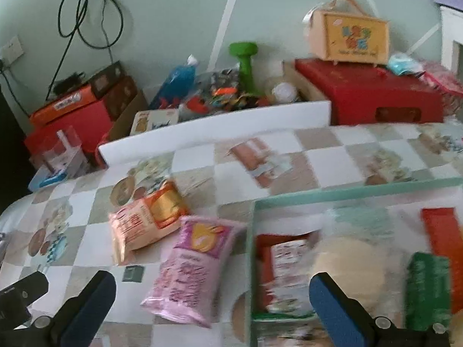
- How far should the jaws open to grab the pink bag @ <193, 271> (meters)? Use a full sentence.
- The width across the pink bag @ <193, 271> works out to 0.050 m.
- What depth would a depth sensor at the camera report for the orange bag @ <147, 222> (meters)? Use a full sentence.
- Relative to the camera, the orange bag @ <147, 222> sits at a depth of 0.231 m.
